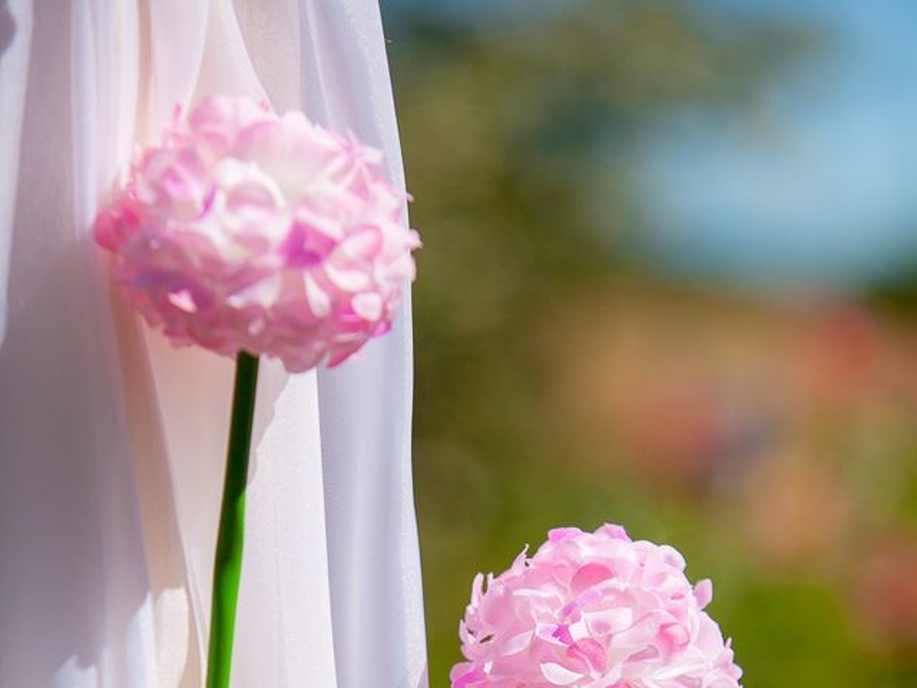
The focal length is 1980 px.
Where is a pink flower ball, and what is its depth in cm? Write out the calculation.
Pixel: (261, 237)
Endpoints: (115, 199), (413, 277)
Apparent size = √((413 − 115)² + (277 − 199)²) = 308 px
Real size ≈ 14.0 cm
Distance from the camera = focal length × real size / apparent size = 1980 × 14.0 / 308 = 90.0 cm
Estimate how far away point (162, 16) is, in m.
1.022
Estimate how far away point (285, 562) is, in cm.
106.7
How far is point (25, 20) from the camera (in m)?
0.963
